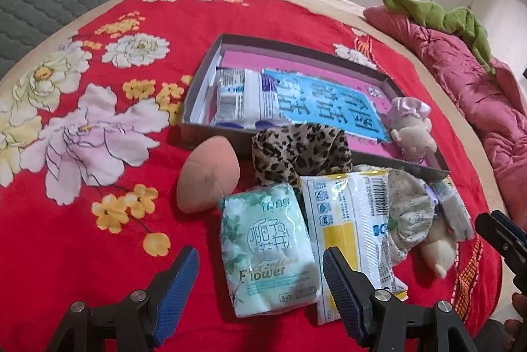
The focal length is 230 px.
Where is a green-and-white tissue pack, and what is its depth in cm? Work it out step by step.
Location: (268, 251)
Edge pixels: (223, 263), (309, 238)
Apparent size = √((309 - 223)² + (263 - 238)²) = 90 px
Actual size ≈ 5.4 cm
Distance = focal length × actual size / apparent size = 230 × 5.4 / 90 = 13.8 cm
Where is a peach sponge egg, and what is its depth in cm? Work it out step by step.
Location: (204, 178)
Edge pixels: (177, 202), (235, 152)
Apparent size = √((235 - 177)² + (202 - 152)²) = 77 px
Actual size ≈ 5.1 cm
Distance = focal length × actual size / apparent size = 230 × 5.1 / 77 = 15.2 cm
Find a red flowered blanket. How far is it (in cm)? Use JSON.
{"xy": [82, 232], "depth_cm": 12.2}
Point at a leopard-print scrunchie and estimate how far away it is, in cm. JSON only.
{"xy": [299, 151], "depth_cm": 16.0}
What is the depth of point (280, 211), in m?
0.138
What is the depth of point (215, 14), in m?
0.357
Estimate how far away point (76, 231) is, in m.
0.121
